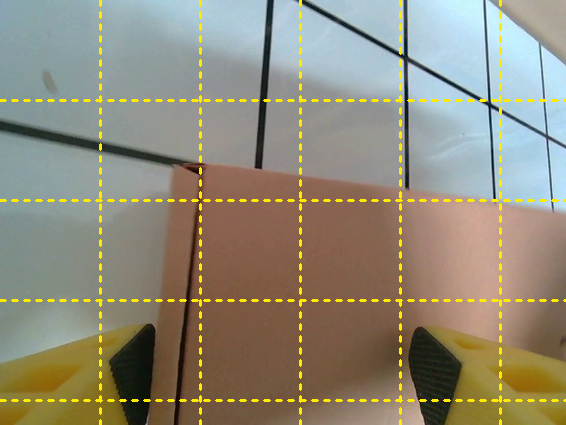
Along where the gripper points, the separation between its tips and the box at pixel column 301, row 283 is 5 millimeters.
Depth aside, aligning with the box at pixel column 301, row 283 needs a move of 4 millimeters right and 15 millimeters up.
